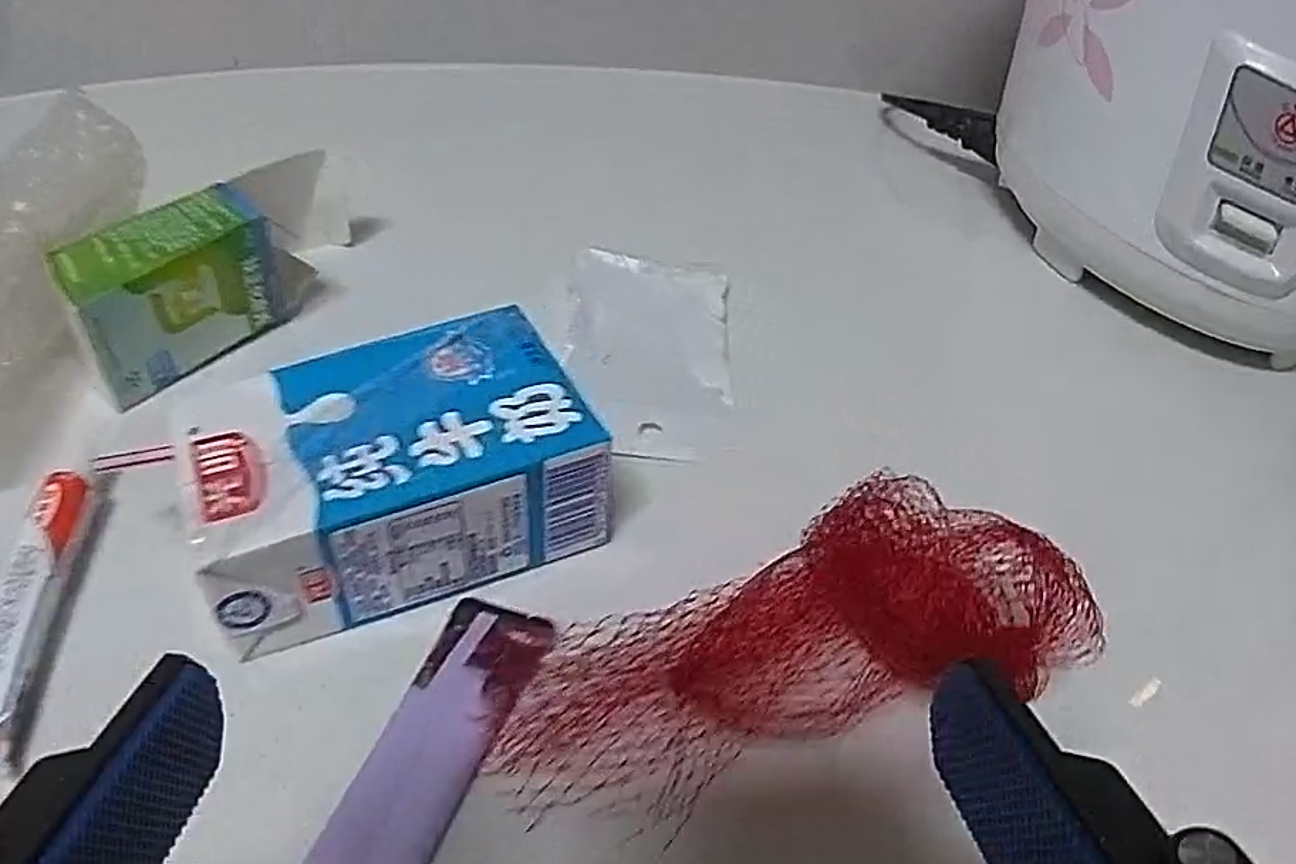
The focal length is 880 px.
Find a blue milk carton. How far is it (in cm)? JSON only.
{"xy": [409, 481], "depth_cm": 20.4}
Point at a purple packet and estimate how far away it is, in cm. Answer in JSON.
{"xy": [409, 793], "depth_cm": 18.5}
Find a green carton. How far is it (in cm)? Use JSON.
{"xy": [182, 303], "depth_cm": 27.1}
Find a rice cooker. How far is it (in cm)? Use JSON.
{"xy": [1234, 111], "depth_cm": 25.0}
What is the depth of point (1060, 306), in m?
0.350
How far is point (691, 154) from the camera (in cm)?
43.3
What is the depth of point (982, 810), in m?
0.091
